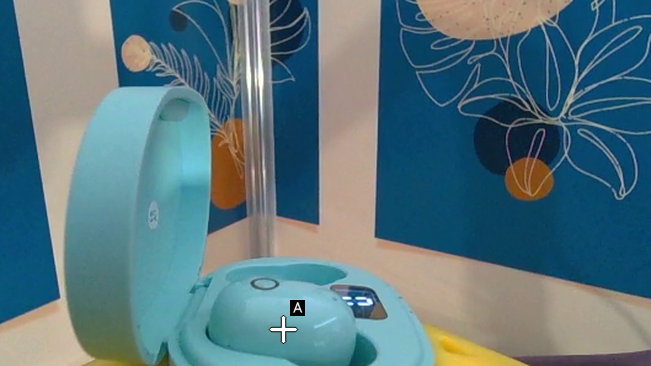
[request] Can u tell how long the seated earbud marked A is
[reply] 2.1 cm.
